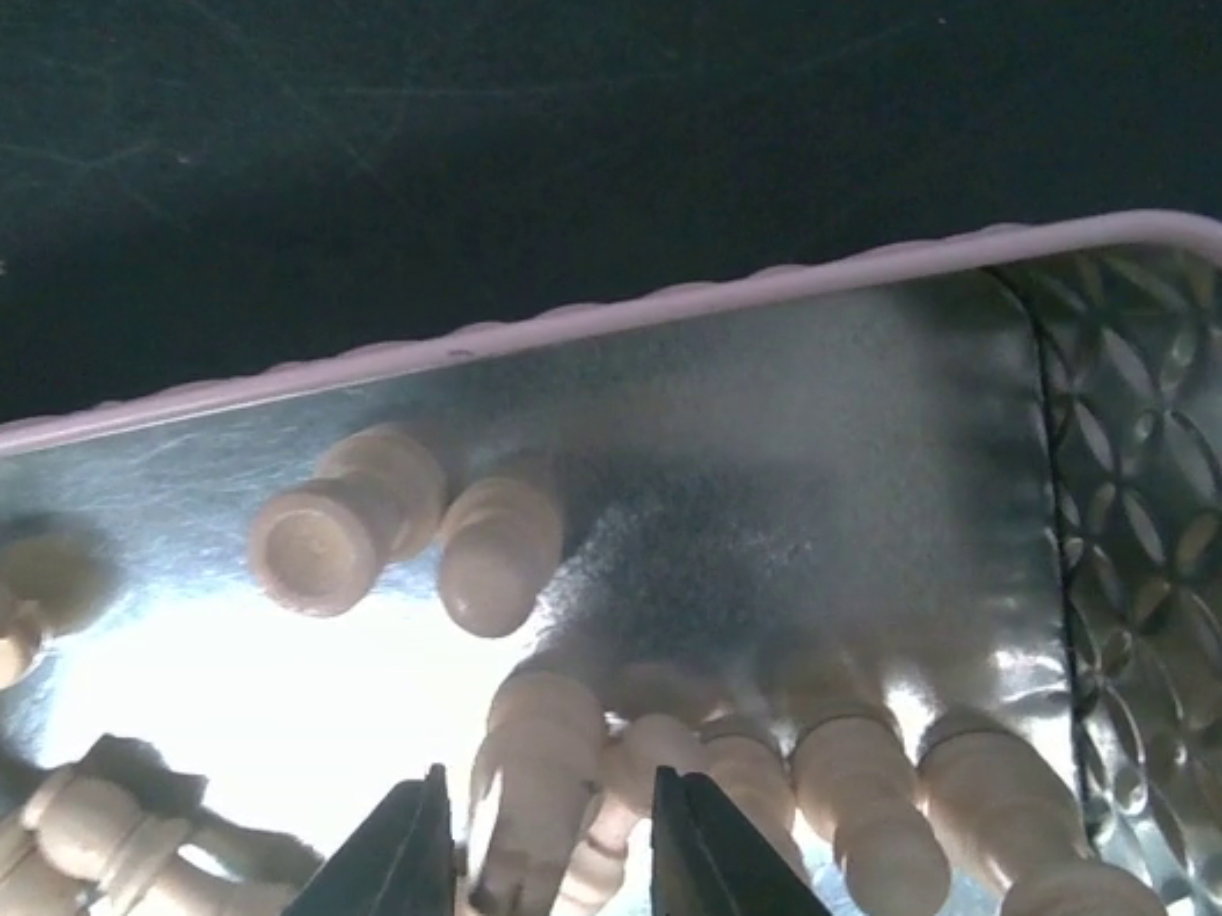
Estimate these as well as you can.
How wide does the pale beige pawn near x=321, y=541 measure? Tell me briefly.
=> Measured across, the pale beige pawn near x=321, y=541 comes to 0.5 inches.
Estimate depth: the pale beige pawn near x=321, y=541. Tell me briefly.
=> Looking through the camera, the pale beige pawn near x=321, y=541 is about 3.5 inches away.
